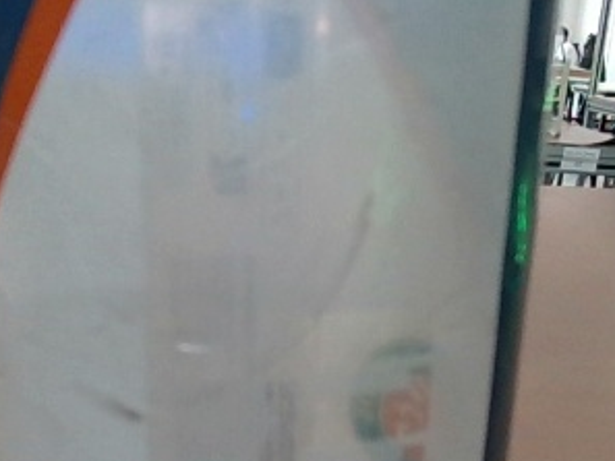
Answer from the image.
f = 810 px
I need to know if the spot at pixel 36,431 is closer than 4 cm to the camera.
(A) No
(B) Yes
(A) No
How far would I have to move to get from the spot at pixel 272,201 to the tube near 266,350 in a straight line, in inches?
0.6 in
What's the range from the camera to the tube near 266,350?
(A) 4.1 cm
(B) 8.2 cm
(B) 8.2 cm
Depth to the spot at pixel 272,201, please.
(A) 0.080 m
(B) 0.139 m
(A) 0.080 m
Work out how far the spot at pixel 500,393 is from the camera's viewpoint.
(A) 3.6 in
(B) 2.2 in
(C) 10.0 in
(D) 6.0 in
(A) 3.6 in
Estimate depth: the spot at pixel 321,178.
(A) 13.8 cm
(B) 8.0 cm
(B) 8.0 cm
